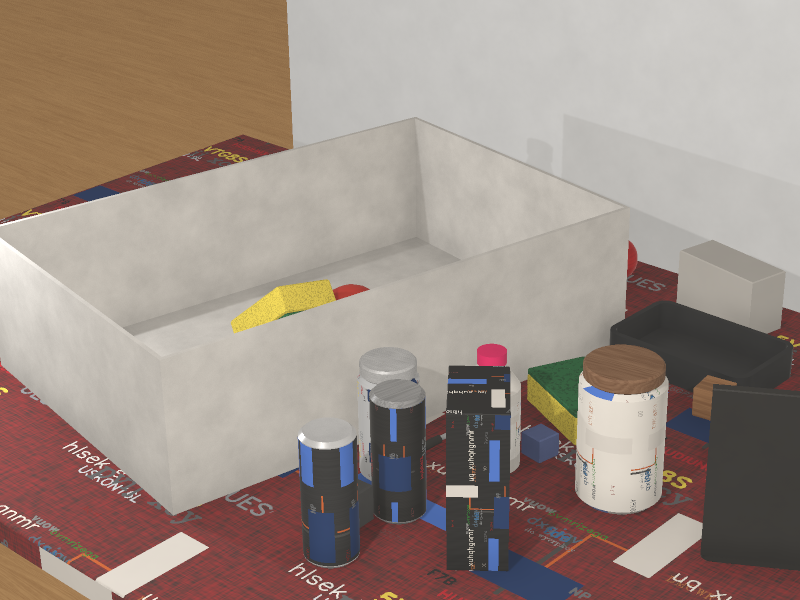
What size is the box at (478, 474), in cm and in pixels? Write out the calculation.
True size ≈ 18.7 cm
Opposite edges: (478, 366), (478, 570)
Apparent size = 570 − 366 = 204 px
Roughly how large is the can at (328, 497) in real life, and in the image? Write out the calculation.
True size ≈ 14.0 cm
Opposite edges: (326, 417), (331, 567)
Apparent size = √((331 − 326)² + (567 − 417)²) = 150 px
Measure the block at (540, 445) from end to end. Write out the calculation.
True size ≈ 4.0 cm
Opposite edges: (540, 424), (540, 462)
Apparent size = 462 − 424 = 38 px
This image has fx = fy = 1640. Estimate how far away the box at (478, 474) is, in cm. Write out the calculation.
Distance from the camera = focal length × true size ÷ apparent size = 1640 × 18.7 ÷ 204 = 150.3 cm
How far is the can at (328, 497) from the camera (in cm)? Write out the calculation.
Distance from the camera = focal length × true size ÷ apparent size = 1640 × 14.0 ÷ 150 = 153.1 cm
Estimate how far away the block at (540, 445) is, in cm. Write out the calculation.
Distance from the camera = focal length × true size ÷ apparent size = 1640 × 4.0 ÷ 38 = 172.6 cm
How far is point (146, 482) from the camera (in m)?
1.628
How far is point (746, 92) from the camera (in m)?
2.070
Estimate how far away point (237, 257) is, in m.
2.032
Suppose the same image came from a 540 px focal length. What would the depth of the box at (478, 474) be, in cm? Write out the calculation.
Distance from the camera = focal length × true size ÷ apparent size = 540 × 18.7 ÷ 204 = 49.5 cm
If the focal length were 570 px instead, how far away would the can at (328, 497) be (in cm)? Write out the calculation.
Distance from the camera = focal length × true size ÷ apparent size = 570 × 14.0 ÷ 150 = 53.2 cm
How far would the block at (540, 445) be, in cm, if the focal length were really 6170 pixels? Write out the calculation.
Distance from the camera = focal length × true size ÷ apparent size = 6170 × 4.0 ÷ 38 = 649.5 cm
